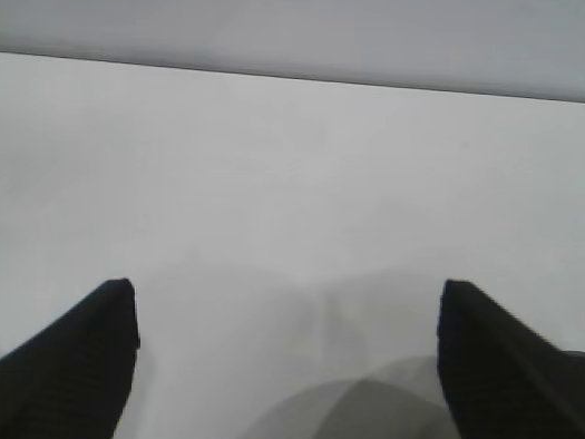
I want to know how far point [173, 215] is from the camera. 30.6 centimeters
How far would I have to move to get from point [361, 296] to point [101, 245] in a straight line? 15.9 centimeters
Measure how far point [529, 20] and point [30, 277] are from each other. 35.7 centimeters
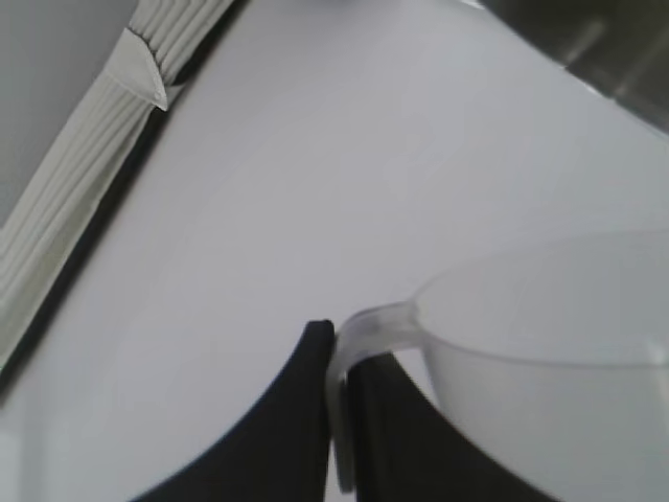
I want to know how far point [309, 350] is from the camera. 10.4 centimeters
How far would I have to move to get from point [290, 373] to point [309, 350] in a straight line? 1.1 centimeters
Measure how far point [255, 461] and point [385, 391] are from each other. 2.8 centimeters
